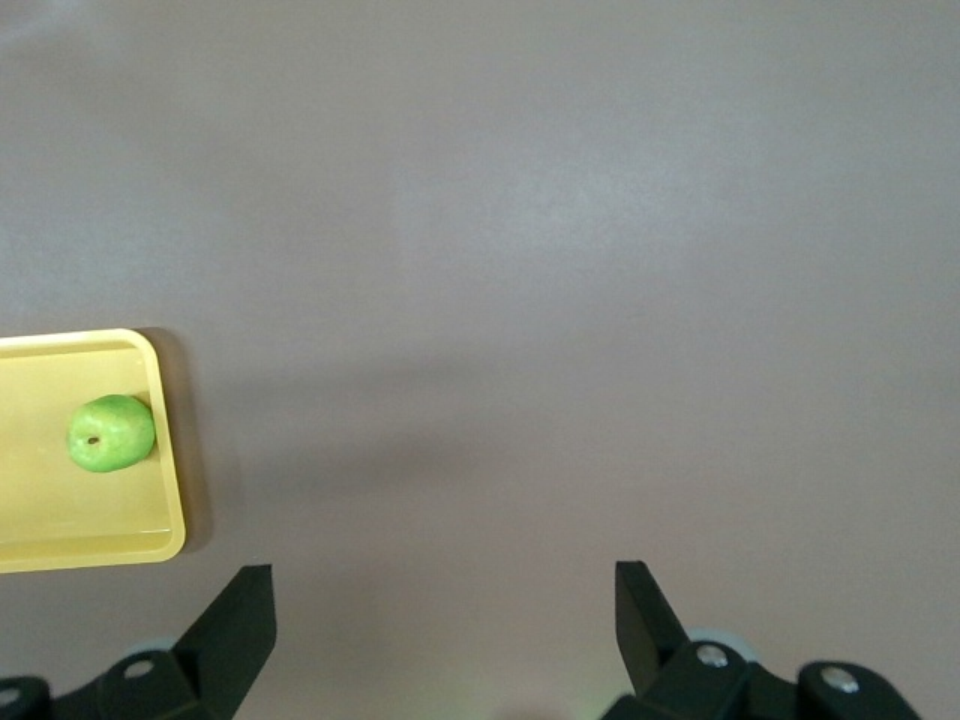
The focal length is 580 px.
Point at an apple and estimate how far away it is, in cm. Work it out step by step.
Pixel: (113, 432)
Opposite edges: (106, 397), (115, 469)
Size in pixels = √((115 − 106)² + (469 − 397)²) = 73 px
Actual size ≈ 7.6 cm
Distance = focal length × actual size ÷ size in pixels = 580 × 7.6 ÷ 73 = 60.4 cm
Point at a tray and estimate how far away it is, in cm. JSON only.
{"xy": [75, 525], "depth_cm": 67.2}
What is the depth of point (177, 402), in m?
0.651
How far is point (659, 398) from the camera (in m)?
0.637
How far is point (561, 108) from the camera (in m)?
0.593
